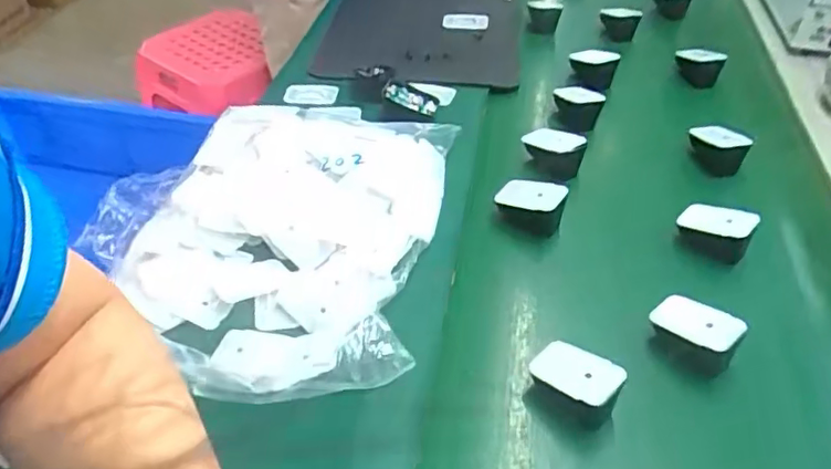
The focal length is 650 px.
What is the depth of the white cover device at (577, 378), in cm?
51.6
